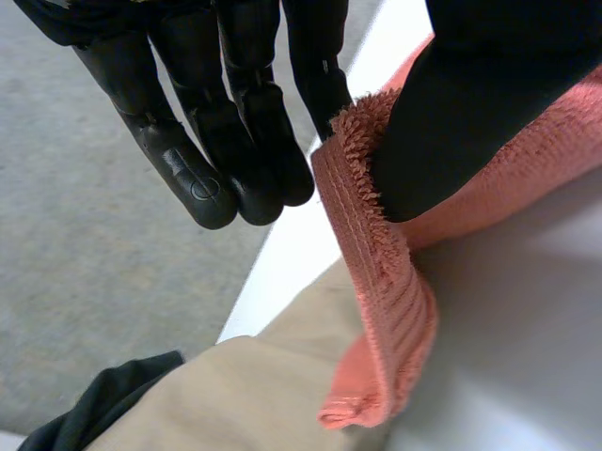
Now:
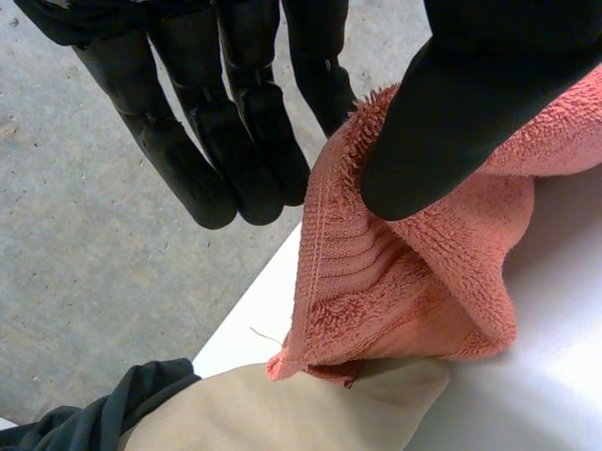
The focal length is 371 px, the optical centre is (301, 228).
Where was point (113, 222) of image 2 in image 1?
[97, 229]
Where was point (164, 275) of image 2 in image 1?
[162, 272]
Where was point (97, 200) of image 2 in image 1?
[75, 211]
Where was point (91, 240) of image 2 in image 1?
[80, 252]
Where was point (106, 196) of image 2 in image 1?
[83, 205]
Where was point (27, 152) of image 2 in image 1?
out of view
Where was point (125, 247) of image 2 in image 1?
[116, 252]
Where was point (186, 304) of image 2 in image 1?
[193, 297]
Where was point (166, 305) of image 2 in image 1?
[173, 302]
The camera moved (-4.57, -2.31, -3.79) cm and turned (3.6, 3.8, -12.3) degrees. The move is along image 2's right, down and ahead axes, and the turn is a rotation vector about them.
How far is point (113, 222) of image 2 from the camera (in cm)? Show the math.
Match in image 1: (97, 229)
Lens distortion: small
Without the rotation = (97, 229) rotated by (-3.6, -3.8, 12.3) degrees = (66, 205)
Shift in x = 66 − 113 = -47 px
Pixels from centre = 66 − 301 = -235 px
Depth = (focal length × move right − pixels from centre × move ahead) ÷ shift = (371 × (-4.57) − (-235) × (-3.79)) ÷ (-47) = (-1695.47 − 890.65) ÷ (-47) = -2586.12 ÷ (-47) = 55.0 cm
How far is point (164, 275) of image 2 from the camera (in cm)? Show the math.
Match in image 1: (162, 272)
Lens distortion: small
Without the rotation = (162, 272) rotated by (-3.6, -3.8, 12.3) degrees = (123, 263)
Shift in x = 123 − 164 = -41 px
Pixels from centre = 123 − 301 = -178 px
Depth = (focal length × move right − pixels from centre × move ahead) ÷ shift = (371 × (-4.57) − (-178) × (-3.79)) ÷ (-41) = (-1695.47 − 674.62) ÷ (-41) = -2370.09 ÷ (-41) = 57.8 cm
